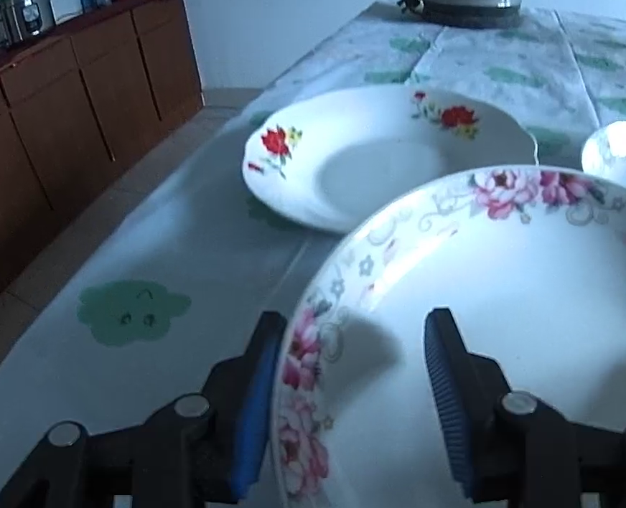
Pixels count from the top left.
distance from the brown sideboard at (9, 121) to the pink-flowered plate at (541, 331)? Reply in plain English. Around 71.4 in.
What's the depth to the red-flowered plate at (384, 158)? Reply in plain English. About 11.2 in from the camera.
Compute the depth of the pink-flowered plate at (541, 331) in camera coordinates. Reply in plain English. 5.5 in from the camera.
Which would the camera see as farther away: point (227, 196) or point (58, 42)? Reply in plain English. I think point (58, 42).
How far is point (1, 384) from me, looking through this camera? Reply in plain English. Estimated at 7.1 in.
